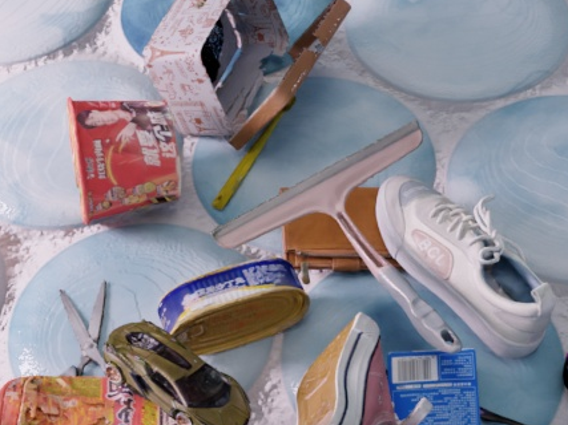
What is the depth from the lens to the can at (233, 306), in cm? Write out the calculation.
Edge pixels: (164, 329), (301, 283)
True span across the view ~ 14.4 cm
Span in the image = sqrt((301 - 164)**2 + (329 - 283)**2) = 145 px
Focal length ~ 1220 px
Depth = focal length * true span / span in the image = 1220 * 14.4 / 145 = 121.2 cm
